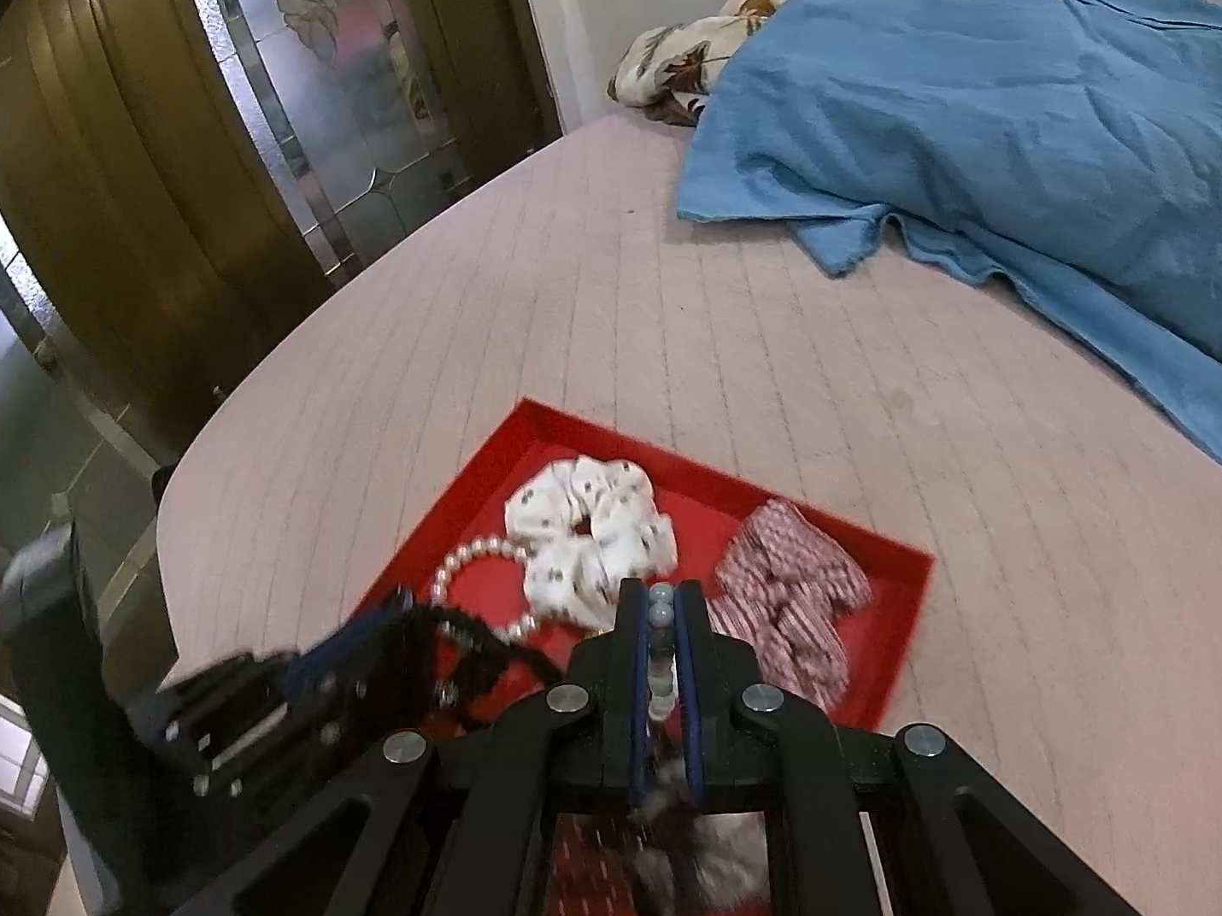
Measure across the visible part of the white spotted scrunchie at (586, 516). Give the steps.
Physical size: about 7.0 cm
Opposite edges: (527, 561), (670, 520)
Size in pixels = sqrt((670 - 527)^2 + (561 - 520)^2) = 149 px
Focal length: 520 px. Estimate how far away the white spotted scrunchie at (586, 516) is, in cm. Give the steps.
Distance = focal length * physical size / size in pixels = 520 * 7.0 / 149 = 24.4 cm
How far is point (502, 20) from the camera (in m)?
0.722
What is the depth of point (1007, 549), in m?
0.235
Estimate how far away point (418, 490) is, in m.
0.308
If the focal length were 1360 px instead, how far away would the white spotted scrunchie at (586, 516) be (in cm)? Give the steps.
Distance = focal length * physical size / size in pixels = 1360 * 7.0 / 149 = 63.9 cm
